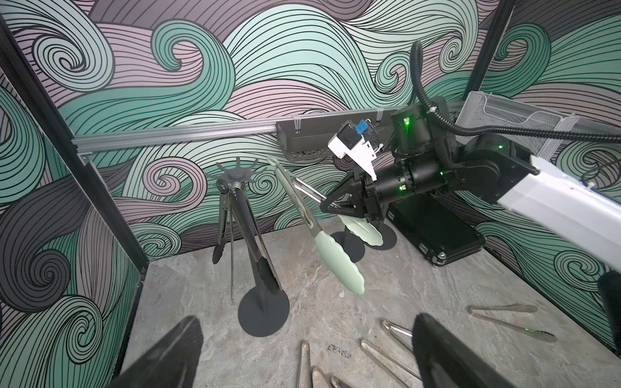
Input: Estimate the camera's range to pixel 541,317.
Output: Approx. 59.0cm
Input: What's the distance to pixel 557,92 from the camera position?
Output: Approx. 59.2cm
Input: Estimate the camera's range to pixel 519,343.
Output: Approx. 54.0cm
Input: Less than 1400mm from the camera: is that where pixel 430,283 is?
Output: Yes
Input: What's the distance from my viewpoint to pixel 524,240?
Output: Approx. 72.4cm
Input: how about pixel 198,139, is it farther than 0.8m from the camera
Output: No
